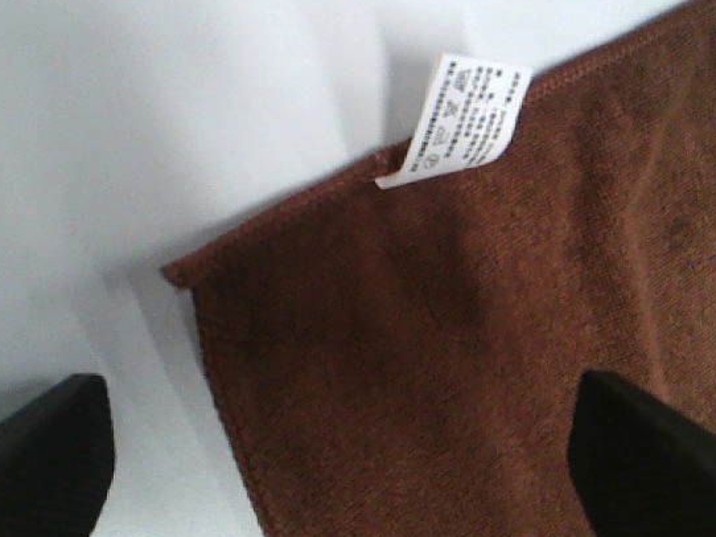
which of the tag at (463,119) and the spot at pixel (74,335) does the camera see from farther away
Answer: tag at (463,119)
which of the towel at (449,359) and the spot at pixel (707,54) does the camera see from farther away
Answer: spot at pixel (707,54)
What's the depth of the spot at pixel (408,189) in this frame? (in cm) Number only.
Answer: 14.8
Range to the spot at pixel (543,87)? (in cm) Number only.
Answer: 16.2
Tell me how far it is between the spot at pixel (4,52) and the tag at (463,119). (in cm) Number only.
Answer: 9.1
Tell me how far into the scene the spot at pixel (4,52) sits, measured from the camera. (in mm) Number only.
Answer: 112
